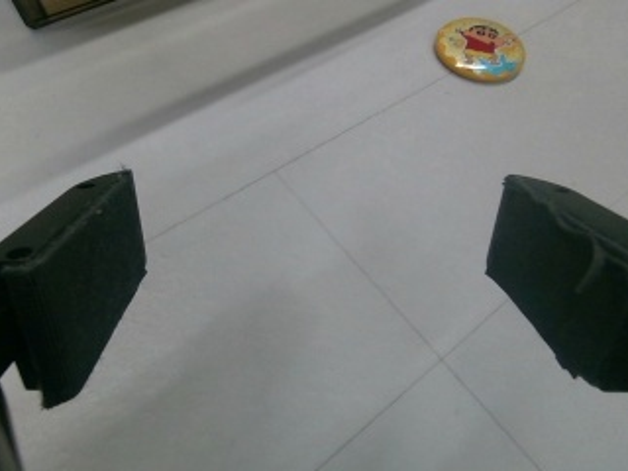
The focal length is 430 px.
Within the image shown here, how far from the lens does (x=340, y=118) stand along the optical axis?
18.9cm

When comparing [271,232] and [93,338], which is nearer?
[93,338]

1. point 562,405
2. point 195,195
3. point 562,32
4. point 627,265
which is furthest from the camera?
point 562,32

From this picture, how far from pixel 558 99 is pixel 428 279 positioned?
12.3 cm

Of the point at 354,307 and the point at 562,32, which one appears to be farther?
the point at 562,32

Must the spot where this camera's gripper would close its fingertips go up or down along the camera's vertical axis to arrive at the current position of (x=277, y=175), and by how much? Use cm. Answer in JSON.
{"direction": "up", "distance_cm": 1.9}

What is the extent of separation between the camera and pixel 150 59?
19.7 centimetres

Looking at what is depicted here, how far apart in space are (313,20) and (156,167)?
0.120 meters

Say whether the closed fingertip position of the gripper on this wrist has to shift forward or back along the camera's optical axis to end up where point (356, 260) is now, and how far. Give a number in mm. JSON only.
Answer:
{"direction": "forward", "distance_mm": 47}

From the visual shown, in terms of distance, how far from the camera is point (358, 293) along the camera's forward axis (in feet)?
0.487

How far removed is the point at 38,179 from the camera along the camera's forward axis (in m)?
0.158

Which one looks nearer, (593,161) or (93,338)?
(93,338)

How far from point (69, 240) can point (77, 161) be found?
4.47 inches

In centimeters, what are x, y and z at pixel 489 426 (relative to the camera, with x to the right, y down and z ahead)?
(5.3, 5.8, 13.1)

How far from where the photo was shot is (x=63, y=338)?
6.7 cm

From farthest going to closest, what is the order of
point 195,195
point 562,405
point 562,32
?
point 562,32
point 195,195
point 562,405

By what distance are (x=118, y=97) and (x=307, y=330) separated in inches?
5.22

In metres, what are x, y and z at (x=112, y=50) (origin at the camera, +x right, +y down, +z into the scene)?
(-0.097, -0.089, 0.198)

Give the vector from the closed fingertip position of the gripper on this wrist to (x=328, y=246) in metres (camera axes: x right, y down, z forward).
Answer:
(0.007, 0.009, 0.049)

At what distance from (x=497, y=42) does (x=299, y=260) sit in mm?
157

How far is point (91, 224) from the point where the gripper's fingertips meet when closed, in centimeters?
5.1

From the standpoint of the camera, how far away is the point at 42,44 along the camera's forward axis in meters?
0.195

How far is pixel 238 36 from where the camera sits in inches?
8.32

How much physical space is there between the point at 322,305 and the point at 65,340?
8.9 cm

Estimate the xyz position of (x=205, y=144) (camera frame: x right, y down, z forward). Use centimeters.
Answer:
(-4.5, -3.8, 17.5)

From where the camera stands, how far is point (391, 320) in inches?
5.70

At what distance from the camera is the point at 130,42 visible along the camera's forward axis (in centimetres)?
20.2
